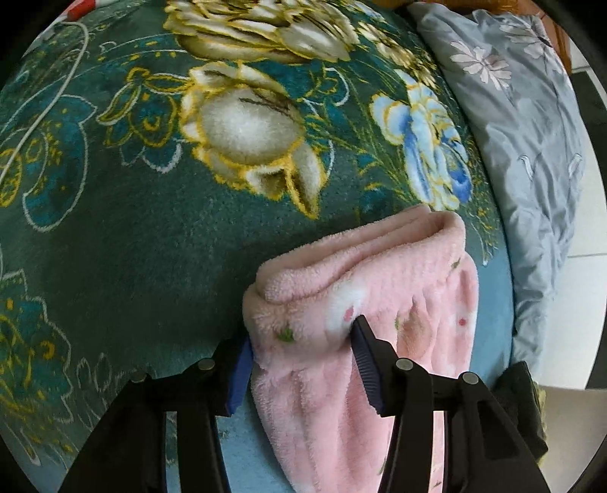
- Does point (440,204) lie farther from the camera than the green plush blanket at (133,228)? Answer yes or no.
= Yes.
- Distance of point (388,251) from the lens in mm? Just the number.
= 125
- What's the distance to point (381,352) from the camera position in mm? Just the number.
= 84
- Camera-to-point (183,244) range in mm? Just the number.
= 105
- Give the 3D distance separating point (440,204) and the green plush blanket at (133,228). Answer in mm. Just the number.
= 257
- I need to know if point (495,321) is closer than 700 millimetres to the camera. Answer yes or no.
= Yes.
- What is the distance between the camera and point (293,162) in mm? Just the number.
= 136
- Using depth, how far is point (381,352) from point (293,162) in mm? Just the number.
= 117
